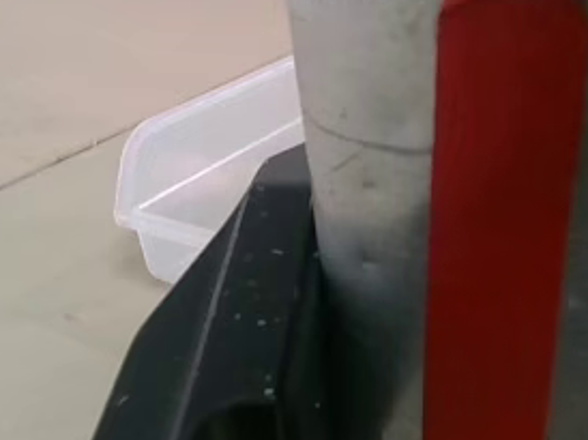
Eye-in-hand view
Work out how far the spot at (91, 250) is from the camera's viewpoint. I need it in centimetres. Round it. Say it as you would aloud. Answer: twenty-nine centimetres
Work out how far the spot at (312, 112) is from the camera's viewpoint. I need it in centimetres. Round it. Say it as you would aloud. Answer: seven centimetres
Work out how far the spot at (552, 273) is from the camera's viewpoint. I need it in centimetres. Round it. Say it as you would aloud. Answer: six centimetres
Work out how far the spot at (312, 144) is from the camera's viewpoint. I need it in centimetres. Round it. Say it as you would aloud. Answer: seven centimetres
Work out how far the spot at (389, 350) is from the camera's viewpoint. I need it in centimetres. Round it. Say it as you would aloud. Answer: seven centimetres
